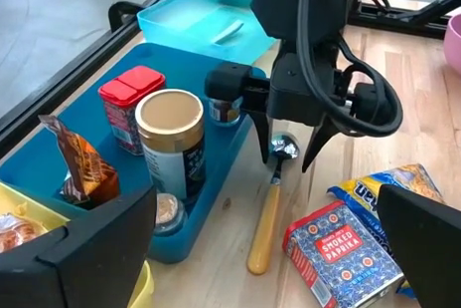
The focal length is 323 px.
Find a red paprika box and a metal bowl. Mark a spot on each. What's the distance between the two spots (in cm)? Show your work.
Red paprika box: pixel (339, 252), depth ≈ 26.7 cm
Metal bowl: pixel (283, 145), depth ≈ 40.4 cm
Gap across the image ≈ 9.1 cm
Depth gap = 40.4 − 26.7 = 13.7 cm
Distance = √(gap across the image² + depth gap²) = √(9.1² + 13.7²) = 16.4 cm
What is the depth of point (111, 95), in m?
0.324
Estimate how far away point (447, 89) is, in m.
0.512
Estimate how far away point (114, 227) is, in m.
0.077
